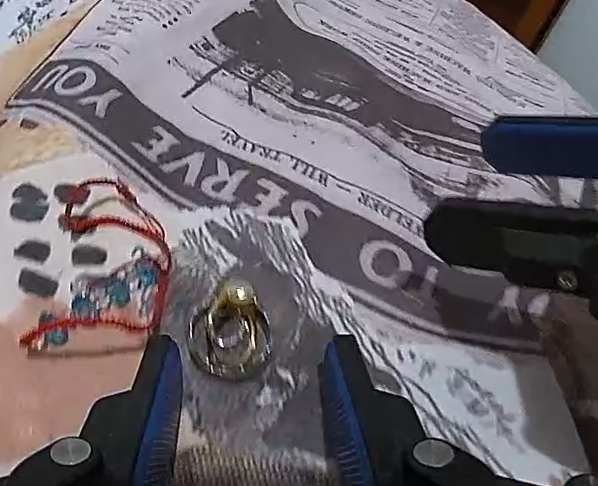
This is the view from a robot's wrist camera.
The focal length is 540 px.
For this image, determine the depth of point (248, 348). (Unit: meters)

0.132

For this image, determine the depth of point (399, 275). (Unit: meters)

0.155

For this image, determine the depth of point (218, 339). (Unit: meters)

0.132

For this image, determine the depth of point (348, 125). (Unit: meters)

0.198

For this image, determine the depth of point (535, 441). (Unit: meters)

0.112

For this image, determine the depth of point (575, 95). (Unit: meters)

0.293

